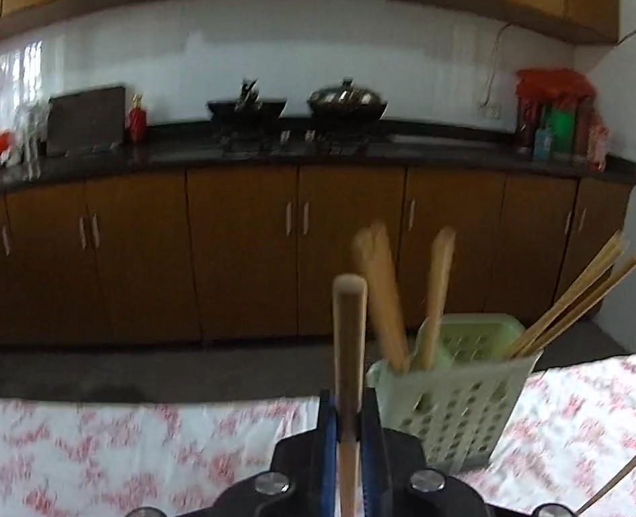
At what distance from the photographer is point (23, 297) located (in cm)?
134.5

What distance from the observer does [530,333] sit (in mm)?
262

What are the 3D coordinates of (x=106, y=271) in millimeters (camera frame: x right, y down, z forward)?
(-767, 30, 1361)

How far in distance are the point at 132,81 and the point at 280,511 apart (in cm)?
197.3

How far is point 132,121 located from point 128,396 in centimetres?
114.5

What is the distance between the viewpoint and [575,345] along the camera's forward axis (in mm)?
1582

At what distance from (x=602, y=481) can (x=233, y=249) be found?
4.172 ft

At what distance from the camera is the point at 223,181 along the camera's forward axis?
131.3cm

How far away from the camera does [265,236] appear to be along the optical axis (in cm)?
140.3

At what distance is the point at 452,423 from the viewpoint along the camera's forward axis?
0.30 m

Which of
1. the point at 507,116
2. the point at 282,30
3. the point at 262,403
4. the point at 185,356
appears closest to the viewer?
the point at 262,403

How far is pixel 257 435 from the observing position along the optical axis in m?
0.38

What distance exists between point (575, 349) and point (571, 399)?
1.41m

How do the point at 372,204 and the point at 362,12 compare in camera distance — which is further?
the point at 362,12

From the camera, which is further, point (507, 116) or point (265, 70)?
point (507, 116)

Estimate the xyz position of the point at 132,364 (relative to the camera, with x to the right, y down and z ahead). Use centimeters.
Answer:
(-71.8, 39.0, 143.8)

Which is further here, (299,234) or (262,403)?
(299,234)

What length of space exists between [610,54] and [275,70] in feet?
5.42

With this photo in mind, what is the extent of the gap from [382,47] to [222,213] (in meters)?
1.08

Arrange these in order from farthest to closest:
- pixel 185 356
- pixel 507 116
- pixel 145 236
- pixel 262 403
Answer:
pixel 507 116 → pixel 185 356 → pixel 145 236 → pixel 262 403

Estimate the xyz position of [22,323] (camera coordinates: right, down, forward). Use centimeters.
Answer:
(-123.6, 23.1, 138.3)

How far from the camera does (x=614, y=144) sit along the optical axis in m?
1.59

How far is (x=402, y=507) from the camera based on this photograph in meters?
0.07
